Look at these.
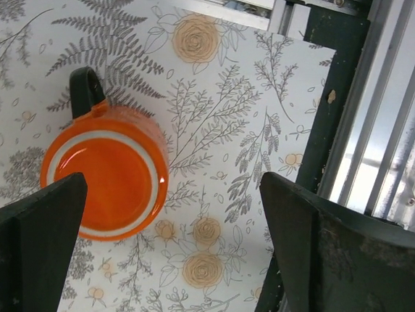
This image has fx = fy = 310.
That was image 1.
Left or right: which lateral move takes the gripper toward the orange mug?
Left
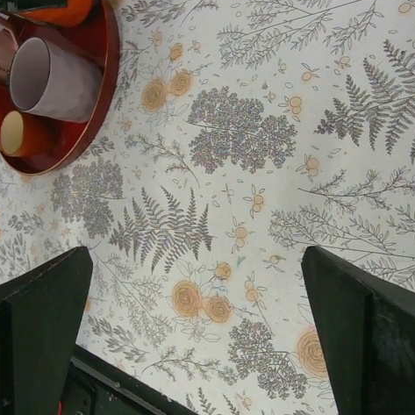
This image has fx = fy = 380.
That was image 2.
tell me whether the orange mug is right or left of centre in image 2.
Left
